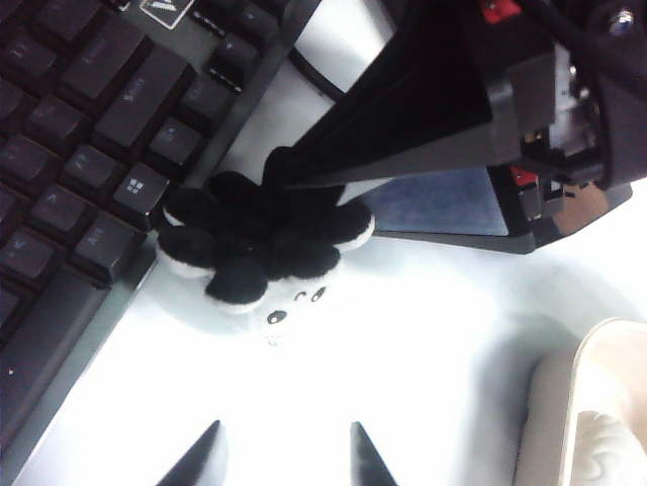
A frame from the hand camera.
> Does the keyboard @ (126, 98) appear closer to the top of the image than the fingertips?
Yes.
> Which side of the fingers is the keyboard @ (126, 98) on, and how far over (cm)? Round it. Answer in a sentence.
In the left-right direction, the keyboard is displaced from the claw by 7 centimeters left.
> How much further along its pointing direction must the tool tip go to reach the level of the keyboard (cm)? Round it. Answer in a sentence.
The approach depth from the fingertips to the keyboard is about 12 centimeters.
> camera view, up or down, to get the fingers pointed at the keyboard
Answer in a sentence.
In the wrist camera image, pointing straight at the keyboard requires the gripper to move up.
